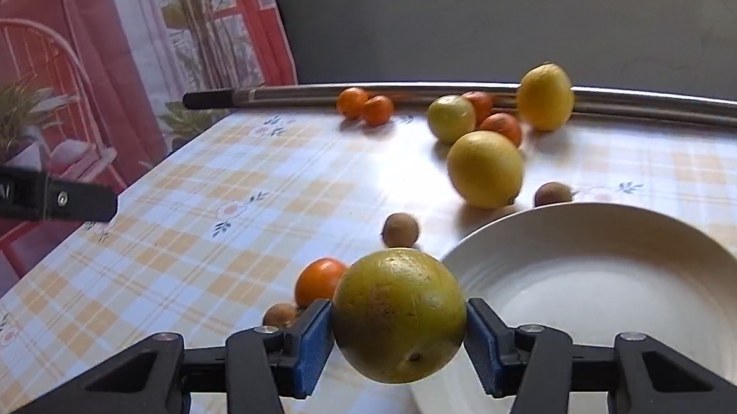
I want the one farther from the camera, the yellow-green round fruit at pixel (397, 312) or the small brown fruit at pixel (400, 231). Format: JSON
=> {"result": "small brown fruit"}
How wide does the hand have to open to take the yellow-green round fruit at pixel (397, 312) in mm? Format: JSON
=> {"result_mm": 37}
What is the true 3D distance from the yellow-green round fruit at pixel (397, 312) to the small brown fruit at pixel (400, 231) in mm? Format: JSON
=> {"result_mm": 198}
